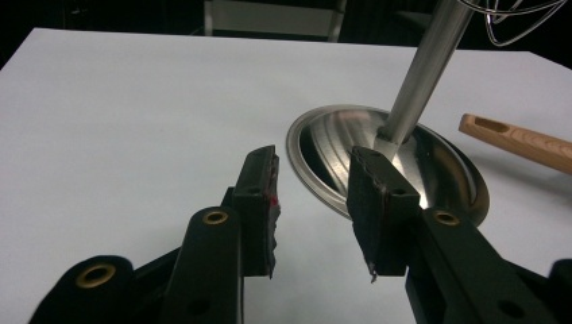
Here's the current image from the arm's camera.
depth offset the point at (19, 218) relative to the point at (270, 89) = -14.2 centimetres
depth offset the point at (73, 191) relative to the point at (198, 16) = -169.9 centimetres
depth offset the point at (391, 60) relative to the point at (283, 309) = 28.5 centimetres
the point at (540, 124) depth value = 31.8 centimetres
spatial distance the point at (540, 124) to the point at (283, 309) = 35.6 centimetres
